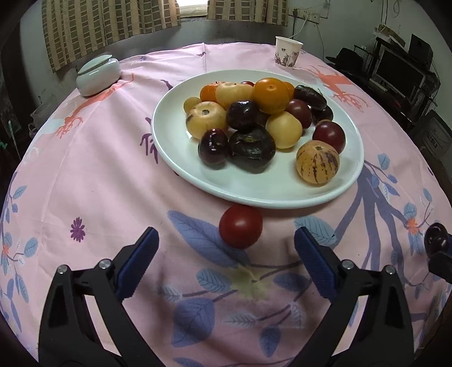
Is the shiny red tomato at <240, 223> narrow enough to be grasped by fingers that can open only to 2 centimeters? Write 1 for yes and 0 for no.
0

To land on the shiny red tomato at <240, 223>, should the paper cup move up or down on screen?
down

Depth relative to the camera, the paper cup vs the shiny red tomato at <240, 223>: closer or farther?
farther

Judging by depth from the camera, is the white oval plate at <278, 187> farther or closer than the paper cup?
closer

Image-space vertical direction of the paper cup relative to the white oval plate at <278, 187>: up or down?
up

